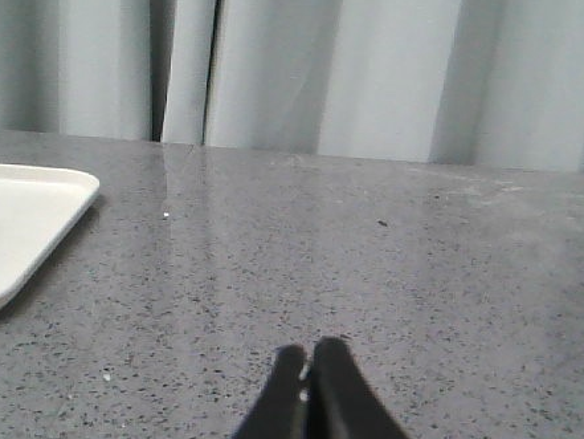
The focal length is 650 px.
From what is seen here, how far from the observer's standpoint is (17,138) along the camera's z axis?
62.6 cm

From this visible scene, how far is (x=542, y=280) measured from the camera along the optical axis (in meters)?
0.419

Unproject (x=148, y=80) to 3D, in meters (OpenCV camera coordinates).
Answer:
(-0.142, -0.138, 0.652)

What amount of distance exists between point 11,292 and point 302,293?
15.2 centimetres

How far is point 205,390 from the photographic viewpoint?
0.282 metres

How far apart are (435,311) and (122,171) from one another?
1.017 feet

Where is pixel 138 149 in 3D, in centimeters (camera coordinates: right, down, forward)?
(-14.6, -6.7, 62.5)

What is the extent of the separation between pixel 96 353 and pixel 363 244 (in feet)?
0.682

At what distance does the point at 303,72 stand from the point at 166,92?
0.140 metres

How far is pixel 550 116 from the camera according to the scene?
666 millimetres

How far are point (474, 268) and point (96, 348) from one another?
24.6 centimetres

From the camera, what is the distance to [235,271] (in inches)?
15.56

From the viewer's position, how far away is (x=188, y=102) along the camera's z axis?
65.1 centimetres

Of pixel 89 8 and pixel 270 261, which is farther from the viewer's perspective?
pixel 89 8

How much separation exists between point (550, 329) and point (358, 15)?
37.8cm

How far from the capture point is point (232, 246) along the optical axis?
432 millimetres

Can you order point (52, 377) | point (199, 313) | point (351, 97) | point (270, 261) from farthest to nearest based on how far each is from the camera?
point (351, 97)
point (270, 261)
point (199, 313)
point (52, 377)

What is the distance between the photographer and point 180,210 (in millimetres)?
484

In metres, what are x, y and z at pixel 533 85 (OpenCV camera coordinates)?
(0.244, -0.135, 0.656)

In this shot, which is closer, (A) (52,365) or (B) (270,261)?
(A) (52,365)

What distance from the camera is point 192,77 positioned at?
2.102ft

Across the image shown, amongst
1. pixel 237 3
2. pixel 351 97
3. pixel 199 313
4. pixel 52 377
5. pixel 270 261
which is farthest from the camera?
pixel 351 97

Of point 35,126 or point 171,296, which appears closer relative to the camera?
point 171,296
